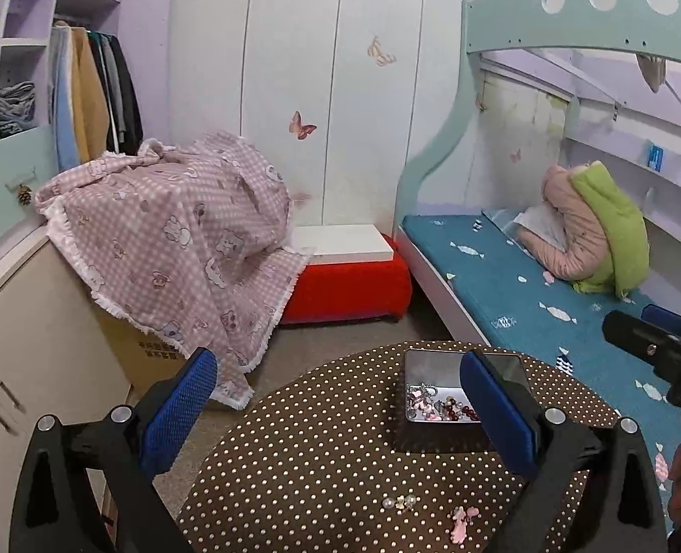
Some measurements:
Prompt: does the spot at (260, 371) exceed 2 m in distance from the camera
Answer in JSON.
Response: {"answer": false}

